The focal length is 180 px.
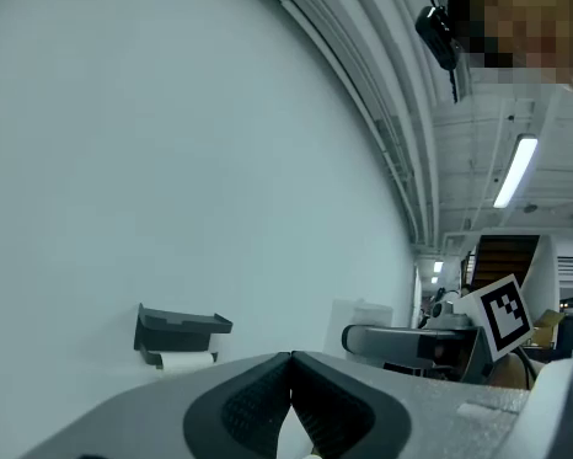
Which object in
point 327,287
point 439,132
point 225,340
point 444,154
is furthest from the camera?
point 444,154

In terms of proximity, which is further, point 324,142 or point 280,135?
point 324,142

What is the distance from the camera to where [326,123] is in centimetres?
95.0

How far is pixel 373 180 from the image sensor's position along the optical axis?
1518 millimetres

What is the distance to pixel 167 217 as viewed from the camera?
1.190 ft

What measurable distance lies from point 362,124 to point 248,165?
1402 millimetres

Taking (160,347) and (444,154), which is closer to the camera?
(160,347)

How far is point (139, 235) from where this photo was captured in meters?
0.315

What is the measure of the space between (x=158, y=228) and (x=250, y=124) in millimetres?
415

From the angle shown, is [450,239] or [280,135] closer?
[280,135]

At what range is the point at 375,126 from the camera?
1.343 m

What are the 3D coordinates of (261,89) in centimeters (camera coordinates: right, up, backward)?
(-9.2, 51.2, -60.5)

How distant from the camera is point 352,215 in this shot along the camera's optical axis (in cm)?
107.5

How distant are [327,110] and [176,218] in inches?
40.27

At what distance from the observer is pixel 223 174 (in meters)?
0.474

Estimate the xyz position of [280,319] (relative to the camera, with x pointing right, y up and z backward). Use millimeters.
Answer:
(-20, -298, -571)

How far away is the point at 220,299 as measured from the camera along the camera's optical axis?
0.428m

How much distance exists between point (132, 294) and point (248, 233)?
1.058ft

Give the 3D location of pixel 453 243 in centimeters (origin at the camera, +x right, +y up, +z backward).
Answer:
(365.2, -18.5, -323.8)

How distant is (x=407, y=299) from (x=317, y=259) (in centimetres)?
348.4

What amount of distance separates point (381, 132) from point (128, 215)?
1916 mm

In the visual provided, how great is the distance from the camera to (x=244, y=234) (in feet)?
1.658

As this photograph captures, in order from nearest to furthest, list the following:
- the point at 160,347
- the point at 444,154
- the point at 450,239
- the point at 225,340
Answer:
the point at 160,347 → the point at 225,340 → the point at 444,154 → the point at 450,239
